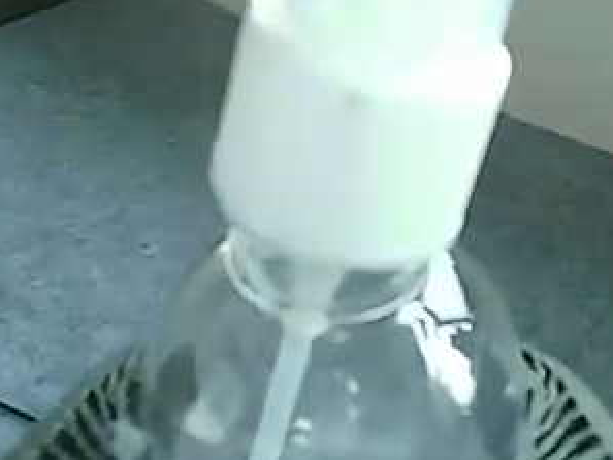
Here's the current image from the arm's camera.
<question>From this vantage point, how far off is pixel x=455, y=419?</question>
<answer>~9.9 cm</answer>
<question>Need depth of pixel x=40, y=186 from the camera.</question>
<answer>~51.9 cm</answer>
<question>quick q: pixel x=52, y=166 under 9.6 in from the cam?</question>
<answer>no</answer>
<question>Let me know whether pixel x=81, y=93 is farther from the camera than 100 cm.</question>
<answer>no</answer>
